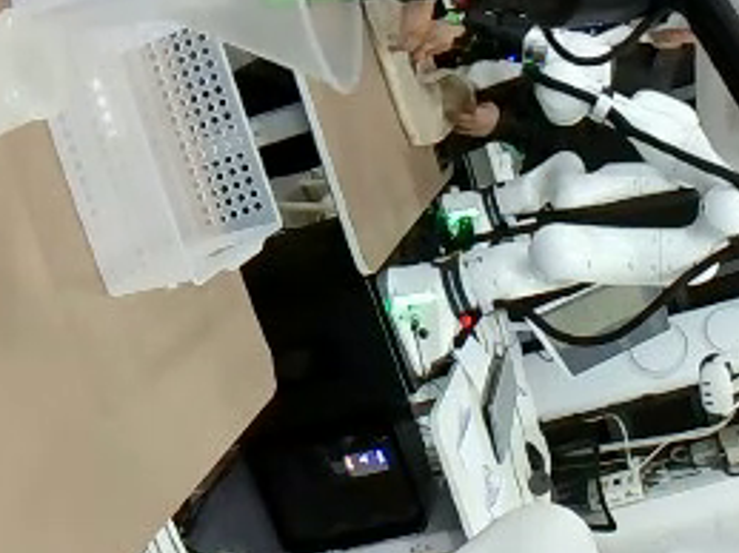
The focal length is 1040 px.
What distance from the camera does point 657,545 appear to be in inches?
168.55

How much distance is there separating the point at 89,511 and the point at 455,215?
2.03 meters

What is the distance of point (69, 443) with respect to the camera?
2.082 feet

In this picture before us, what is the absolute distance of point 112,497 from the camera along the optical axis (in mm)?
665

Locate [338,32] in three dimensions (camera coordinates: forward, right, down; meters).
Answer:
(0.415, -0.015, -0.099)

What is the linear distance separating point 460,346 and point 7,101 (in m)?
1.68

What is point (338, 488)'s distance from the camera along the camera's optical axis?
280.1cm

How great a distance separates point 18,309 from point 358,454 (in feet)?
7.19

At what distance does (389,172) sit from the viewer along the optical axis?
7.100ft

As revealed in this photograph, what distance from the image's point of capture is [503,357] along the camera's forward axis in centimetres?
256.5

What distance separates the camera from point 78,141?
2.330ft

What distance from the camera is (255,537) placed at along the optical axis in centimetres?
282.1

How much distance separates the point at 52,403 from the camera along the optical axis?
0.63 meters

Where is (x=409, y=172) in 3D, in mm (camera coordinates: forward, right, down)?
(2339, 87, -236)

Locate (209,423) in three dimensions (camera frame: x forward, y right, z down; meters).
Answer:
(0.826, -0.131, 0.117)
